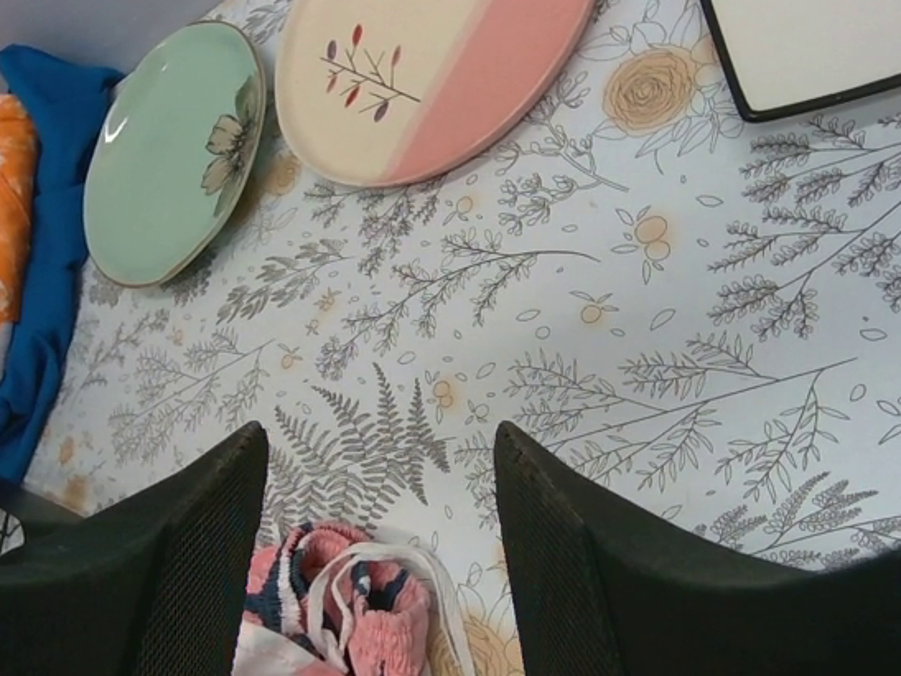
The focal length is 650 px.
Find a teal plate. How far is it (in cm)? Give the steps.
Location: (173, 157)
Opposite edges: (117, 283), (231, 25)
Size in the image = √((231 - 117)² + (283 - 25)²) = 282 px
Physical size ≈ 19.6 cm
Distance from the camera = focal length × physical size / size in the image = 650 × 19.6 / 282 = 45.2 cm
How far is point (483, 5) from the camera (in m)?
0.334
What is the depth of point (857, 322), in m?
0.221
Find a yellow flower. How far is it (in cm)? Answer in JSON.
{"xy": [649, 91], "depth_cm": 28.1}
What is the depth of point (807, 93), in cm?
22.6
